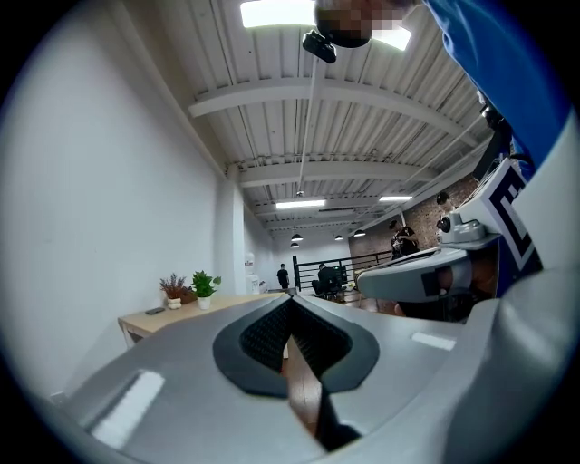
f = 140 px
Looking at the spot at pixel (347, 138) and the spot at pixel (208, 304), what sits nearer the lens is the spot at pixel (208, 304).
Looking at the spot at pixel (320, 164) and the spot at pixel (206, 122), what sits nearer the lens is the spot at pixel (206, 122).
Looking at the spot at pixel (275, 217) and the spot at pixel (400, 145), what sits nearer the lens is the spot at pixel (400, 145).
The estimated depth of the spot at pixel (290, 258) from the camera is 5.15 m.
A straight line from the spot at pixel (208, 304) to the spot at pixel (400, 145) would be 3.85 m long.
